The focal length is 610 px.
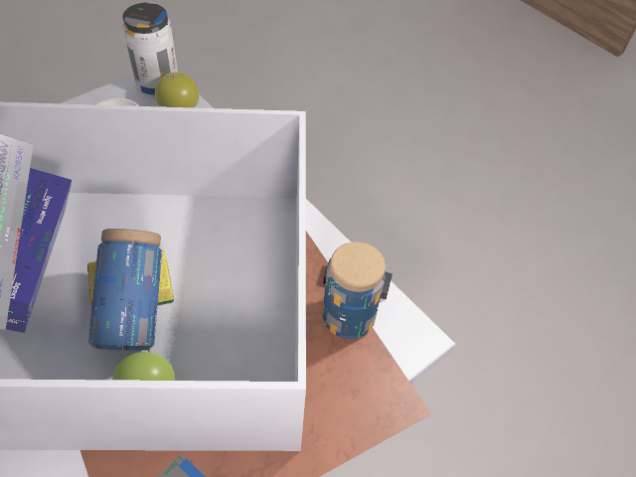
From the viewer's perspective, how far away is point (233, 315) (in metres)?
0.821

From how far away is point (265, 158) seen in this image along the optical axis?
888mm

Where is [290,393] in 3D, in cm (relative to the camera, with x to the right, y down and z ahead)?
(-2.6, 14.8, 59.0)

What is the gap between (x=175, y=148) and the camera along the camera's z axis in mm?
871

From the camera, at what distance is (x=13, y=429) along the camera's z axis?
65.3 cm

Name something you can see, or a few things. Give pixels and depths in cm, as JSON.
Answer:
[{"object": "jar", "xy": [353, 289], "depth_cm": 71.9}, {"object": "box", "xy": [36, 241], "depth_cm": 73.6}]

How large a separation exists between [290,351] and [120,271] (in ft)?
0.768

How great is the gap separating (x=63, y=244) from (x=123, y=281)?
21.1 centimetres

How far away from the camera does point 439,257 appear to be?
5.466ft

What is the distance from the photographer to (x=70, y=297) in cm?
82.5

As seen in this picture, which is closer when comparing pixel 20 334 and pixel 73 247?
pixel 20 334

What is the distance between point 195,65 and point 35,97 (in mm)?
529

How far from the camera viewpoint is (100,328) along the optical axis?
718 millimetres

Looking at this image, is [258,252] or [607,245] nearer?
[258,252]

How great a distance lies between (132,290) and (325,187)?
3.698ft

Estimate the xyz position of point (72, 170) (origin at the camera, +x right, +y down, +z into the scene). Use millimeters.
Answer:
(-361, -100, 902)

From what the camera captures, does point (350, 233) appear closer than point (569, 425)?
No

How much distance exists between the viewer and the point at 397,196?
179.8 cm
